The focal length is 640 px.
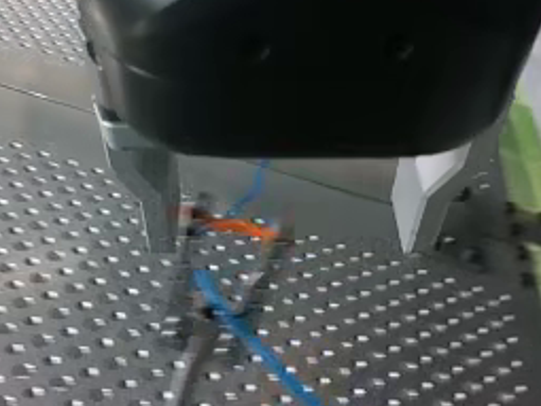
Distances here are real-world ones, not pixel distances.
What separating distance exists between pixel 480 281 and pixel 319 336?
14.7 cm

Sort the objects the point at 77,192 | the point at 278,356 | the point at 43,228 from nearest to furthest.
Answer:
1. the point at 278,356
2. the point at 43,228
3. the point at 77,192

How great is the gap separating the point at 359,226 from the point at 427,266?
0.056 metres

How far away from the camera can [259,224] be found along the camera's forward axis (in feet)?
1.484

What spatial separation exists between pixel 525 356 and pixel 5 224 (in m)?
0.336

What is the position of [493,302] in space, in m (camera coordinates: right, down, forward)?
(0.154, 0.069, 0.453)

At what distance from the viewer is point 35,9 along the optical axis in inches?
24.26

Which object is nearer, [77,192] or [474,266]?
[77,192]

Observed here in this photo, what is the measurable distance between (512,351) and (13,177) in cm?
34.3

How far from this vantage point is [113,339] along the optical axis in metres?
0.344

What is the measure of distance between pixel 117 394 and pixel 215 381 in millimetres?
52

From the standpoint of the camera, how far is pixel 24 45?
22.01 inches

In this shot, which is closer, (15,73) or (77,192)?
(77,192)

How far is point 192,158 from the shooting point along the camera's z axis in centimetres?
49.1

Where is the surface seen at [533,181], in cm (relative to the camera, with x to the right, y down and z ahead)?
(23.9, -1.9, 60.0)

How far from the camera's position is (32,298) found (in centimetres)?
35.0

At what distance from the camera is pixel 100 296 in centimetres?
36.5

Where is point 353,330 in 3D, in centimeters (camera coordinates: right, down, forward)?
(5.0, 7.8, 39.5)

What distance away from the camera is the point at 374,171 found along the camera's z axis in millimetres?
544

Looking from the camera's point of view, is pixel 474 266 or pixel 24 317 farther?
pixel 474 266

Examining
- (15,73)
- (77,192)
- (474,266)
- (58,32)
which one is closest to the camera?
(77,192)

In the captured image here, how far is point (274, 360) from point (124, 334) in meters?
0.084

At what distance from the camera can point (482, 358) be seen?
40.7 cm
